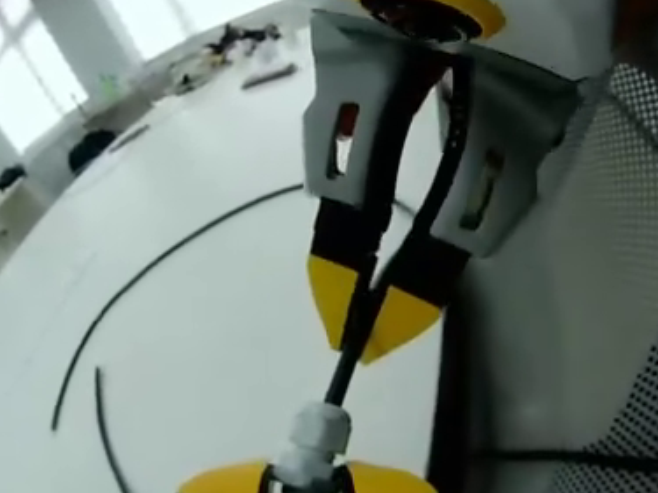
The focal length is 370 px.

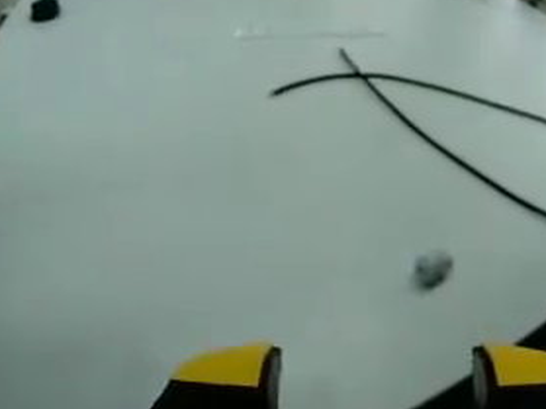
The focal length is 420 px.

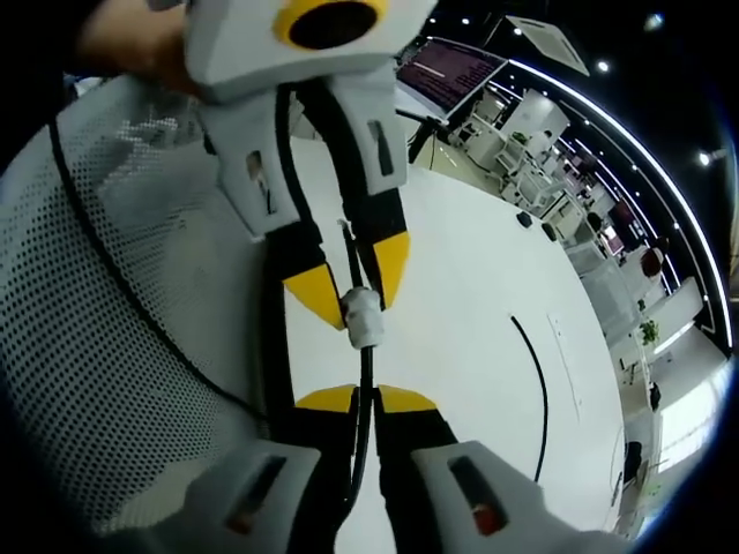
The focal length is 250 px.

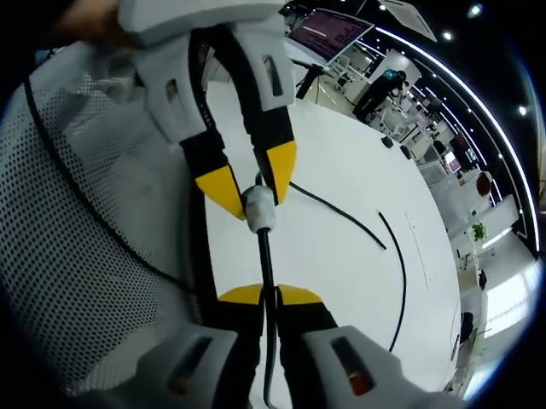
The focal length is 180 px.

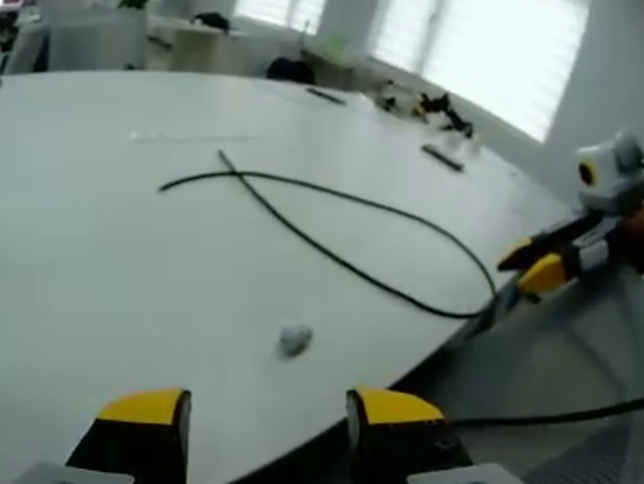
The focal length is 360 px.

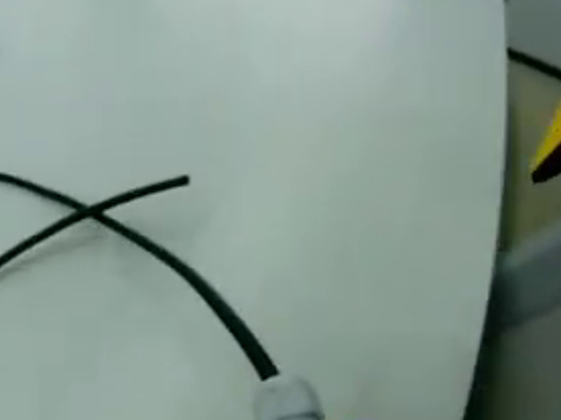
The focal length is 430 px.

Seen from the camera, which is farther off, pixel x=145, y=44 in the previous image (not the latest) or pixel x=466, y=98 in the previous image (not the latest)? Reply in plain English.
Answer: For pixel x=145, y=44 in the previous image (not the latest) versus pixel x=466, y=98 in the previous image (not the latest), the deeper object is pixel x=466, y=98 in the previous image (not the latest).
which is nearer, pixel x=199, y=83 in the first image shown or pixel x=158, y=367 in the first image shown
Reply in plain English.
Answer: Measured from the camera, the closer of pixel x=199, y=83 in the first image shown and pixel x=158, y=367 in the first image shown is pixel x=158, y=367 in the first image shown.
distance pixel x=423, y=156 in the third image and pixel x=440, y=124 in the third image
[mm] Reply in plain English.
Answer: Measured point to point, pixel x=423, y=156 in the third image and pixel x=440, y=124 in the third image are 2683 mm apart.
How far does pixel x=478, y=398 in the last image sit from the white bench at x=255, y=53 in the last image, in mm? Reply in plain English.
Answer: The Euclidean distance from the white bench at x=255, y=53 in the last image to pixel x=478, y=398 in the last image measures 354 mm.
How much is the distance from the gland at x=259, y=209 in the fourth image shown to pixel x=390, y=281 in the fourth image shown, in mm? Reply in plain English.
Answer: The distance separating the gland at x=259, y=209 in the fourth image shown and pixel x=390, y=281 in the fourth image shown is roughly 366 mm.
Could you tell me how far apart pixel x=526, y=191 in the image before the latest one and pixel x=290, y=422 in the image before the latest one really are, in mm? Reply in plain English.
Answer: Taking depth into account, pixel x=526, y=191 in the image before the latest one and pixel x=290, y=422 in the image before the latest one are 1504 mm apart.
